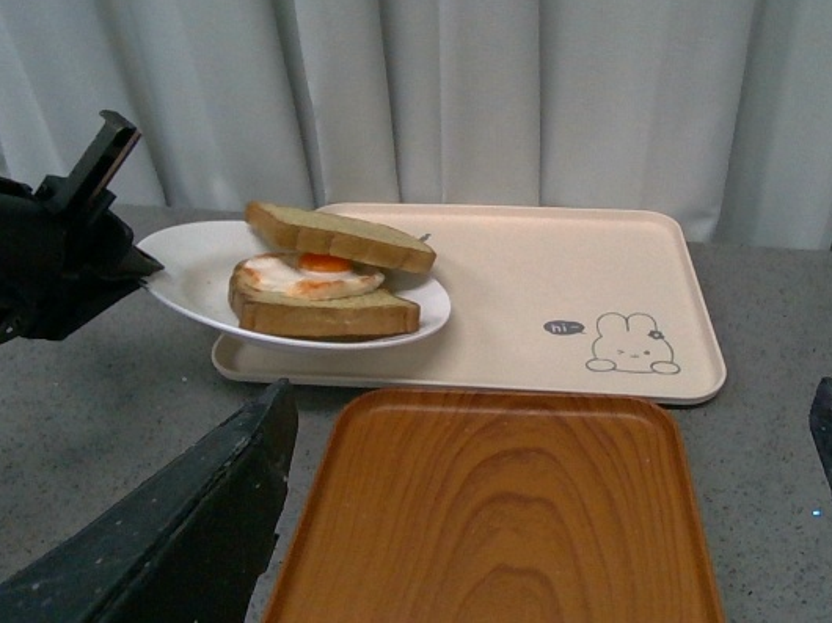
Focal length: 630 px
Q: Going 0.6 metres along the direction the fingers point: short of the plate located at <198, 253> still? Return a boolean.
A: false
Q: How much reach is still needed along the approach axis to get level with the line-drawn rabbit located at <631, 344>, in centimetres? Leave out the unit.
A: 30.9
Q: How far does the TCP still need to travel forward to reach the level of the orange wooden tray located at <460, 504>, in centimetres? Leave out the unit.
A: 16.6
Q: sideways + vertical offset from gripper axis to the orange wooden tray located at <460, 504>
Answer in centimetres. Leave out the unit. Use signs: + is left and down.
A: (2.6, 24.1)
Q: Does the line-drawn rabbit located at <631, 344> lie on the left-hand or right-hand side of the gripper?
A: right
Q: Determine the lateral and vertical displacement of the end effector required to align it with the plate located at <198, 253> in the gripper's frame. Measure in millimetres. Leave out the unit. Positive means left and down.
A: (228, 163)
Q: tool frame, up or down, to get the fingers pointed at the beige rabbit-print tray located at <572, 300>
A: down
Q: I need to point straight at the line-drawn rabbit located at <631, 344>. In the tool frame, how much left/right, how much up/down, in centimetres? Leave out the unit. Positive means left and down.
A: (-10.0, 23.5)
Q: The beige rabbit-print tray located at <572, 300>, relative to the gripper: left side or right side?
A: right
